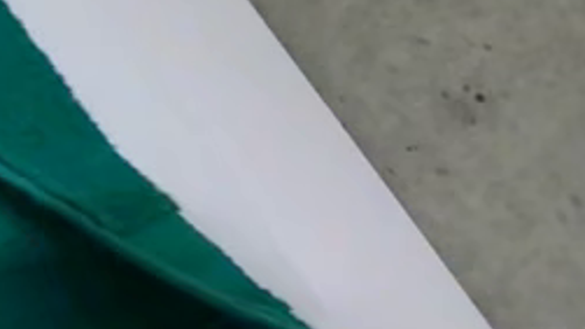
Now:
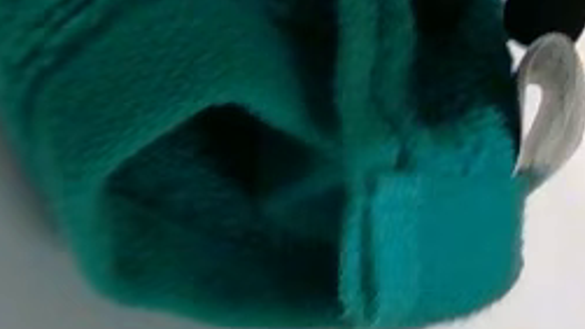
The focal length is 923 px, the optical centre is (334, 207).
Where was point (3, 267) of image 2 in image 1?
out of view
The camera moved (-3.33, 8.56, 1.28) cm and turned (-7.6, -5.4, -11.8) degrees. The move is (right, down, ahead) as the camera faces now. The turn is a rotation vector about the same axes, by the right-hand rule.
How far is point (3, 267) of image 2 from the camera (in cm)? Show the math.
Same point in image 1: out of view, so can't triangulate
Estimated depth ≈ 13.2 cm
